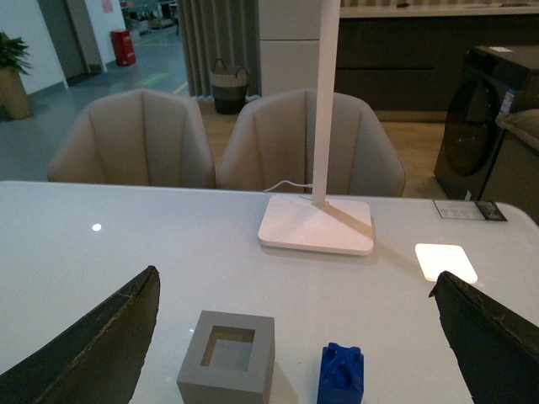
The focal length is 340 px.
the gray cube lateral side relative to the gripper: Left.
L/R offset from the jaws to the blue block: 0.066 m to the right.
the gray cube approach depth from the jaw tips: 0.148 m.
Cam-frame gripper up/down to face the gray cube: Down.
